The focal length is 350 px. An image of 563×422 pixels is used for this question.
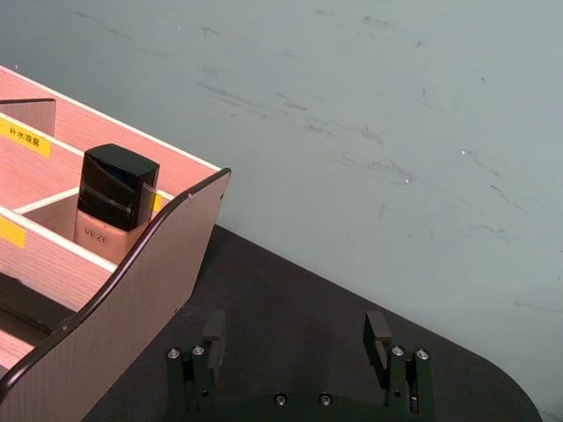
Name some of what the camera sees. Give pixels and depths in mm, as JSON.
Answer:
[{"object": "black-capped bottle", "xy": [113, 198], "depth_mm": 207}]

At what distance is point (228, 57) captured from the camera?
15.81 inches

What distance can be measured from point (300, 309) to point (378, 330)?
0.754ft

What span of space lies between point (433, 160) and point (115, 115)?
1.347ft

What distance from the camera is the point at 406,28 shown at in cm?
34.1

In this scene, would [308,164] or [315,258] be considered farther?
[315,258]

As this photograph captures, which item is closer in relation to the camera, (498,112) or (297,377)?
(297,377)

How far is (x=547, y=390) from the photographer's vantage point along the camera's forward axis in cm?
42.2

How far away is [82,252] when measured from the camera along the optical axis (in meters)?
0.19

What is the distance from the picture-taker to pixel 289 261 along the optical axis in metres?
0.44

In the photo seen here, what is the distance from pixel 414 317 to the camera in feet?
1.44

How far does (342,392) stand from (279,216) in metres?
0.22

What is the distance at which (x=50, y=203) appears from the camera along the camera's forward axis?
0.735 ft

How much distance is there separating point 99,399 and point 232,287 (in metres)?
0.16

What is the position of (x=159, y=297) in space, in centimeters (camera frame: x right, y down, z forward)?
(-8.6, 6.2, 24.9)

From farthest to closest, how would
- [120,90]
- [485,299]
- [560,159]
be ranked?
[120,90] → [485,299] → [560,159]

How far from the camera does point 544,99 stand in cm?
32.8

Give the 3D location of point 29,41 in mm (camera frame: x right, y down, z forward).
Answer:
(-344, -234, 473)
